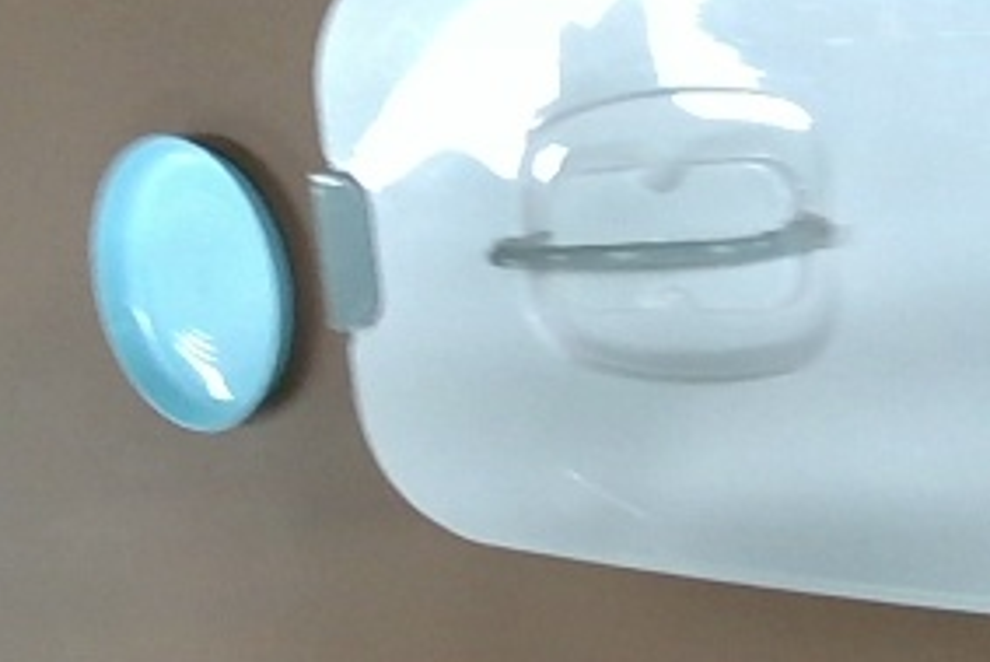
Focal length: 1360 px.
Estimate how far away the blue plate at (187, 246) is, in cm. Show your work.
True span ≈ 18.5 cm
Opposite edges: (192, 141), (192, 429)
Apparent span = 429 − 141 = 288 px
Distance = focal length × true span ÷ apparent span = 1360 × 18.5 ÷ 288 = 87.4 cm
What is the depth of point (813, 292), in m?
0.424
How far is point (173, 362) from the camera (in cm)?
87.8
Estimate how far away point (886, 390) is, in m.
0.414
